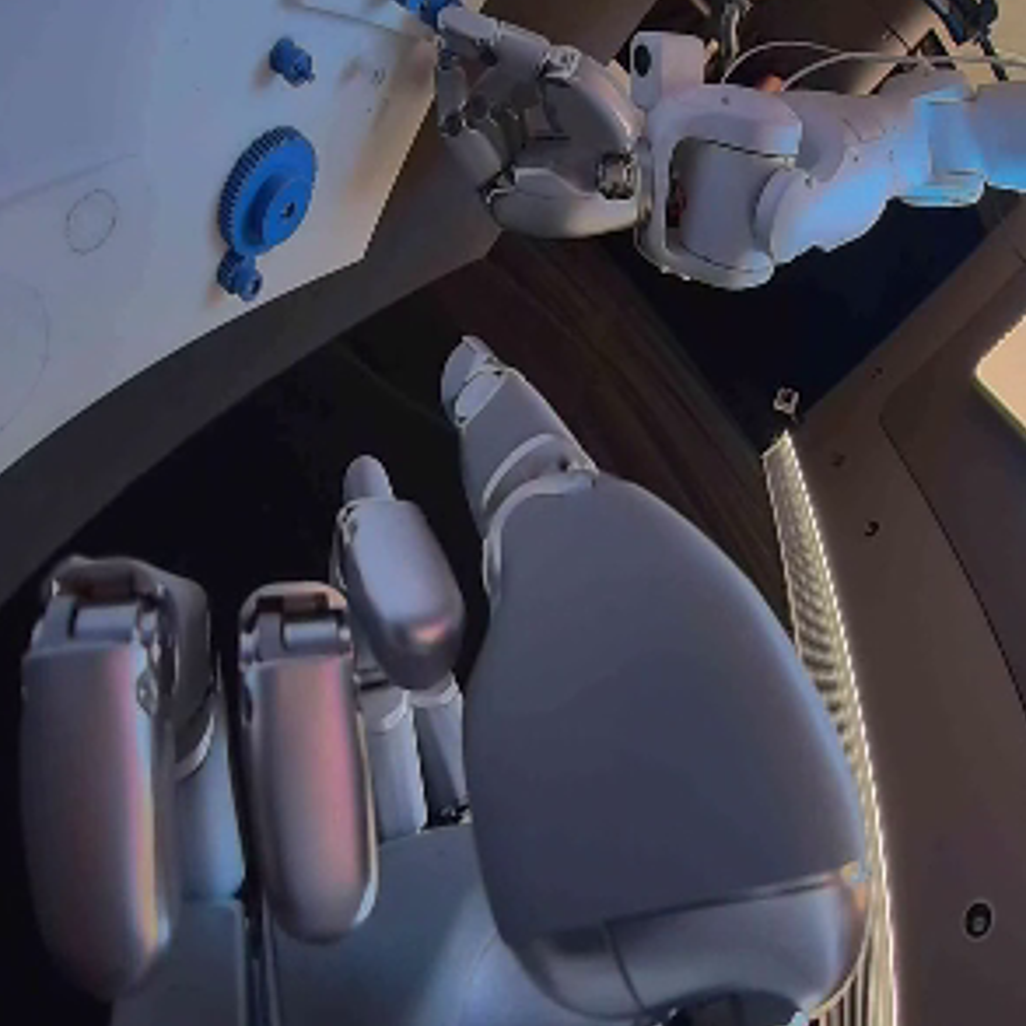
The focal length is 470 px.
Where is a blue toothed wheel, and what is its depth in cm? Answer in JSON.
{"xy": [267, 197], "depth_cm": 19.3}
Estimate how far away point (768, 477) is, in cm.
276.4
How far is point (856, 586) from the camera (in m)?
1.718
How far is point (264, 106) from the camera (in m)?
0.167
